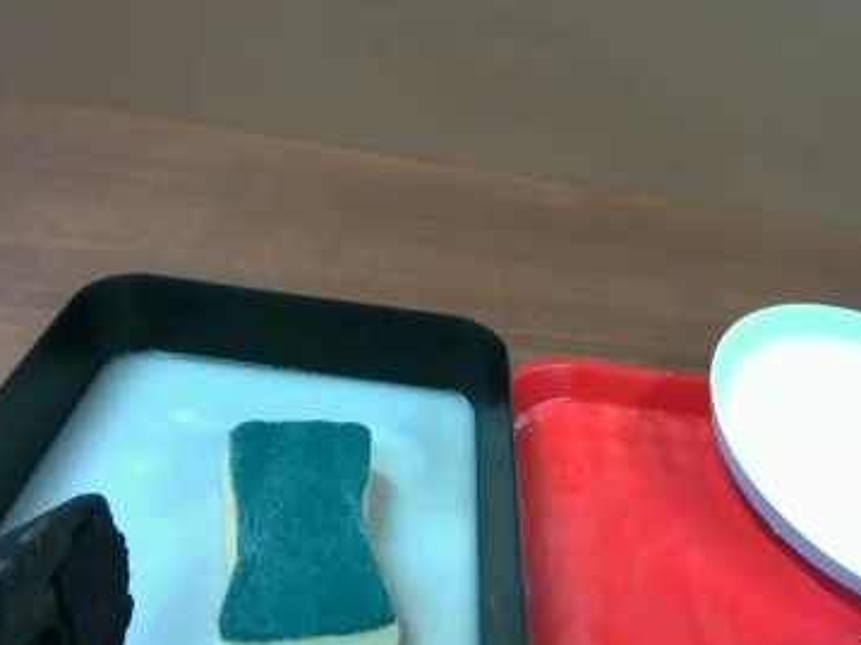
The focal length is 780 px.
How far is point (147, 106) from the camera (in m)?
0.588
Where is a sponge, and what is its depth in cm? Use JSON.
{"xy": [308, 634], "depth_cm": 22.8}
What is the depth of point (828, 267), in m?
0.588
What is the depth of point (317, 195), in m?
0.531
